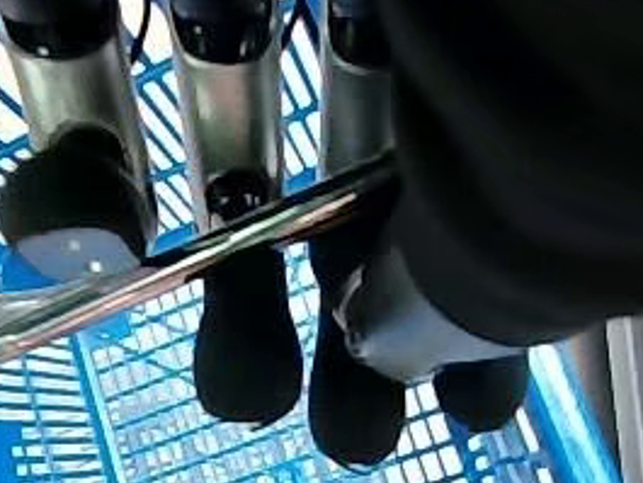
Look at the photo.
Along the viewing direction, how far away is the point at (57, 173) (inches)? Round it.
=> ~5 in.
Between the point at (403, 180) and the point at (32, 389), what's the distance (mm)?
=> ~333 mm.
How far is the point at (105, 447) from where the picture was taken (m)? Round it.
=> ~0.40 m.
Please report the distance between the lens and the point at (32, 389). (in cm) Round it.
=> ~37 cm.
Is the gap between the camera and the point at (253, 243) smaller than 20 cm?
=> Yes.
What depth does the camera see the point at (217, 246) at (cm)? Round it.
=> ~11 cm.
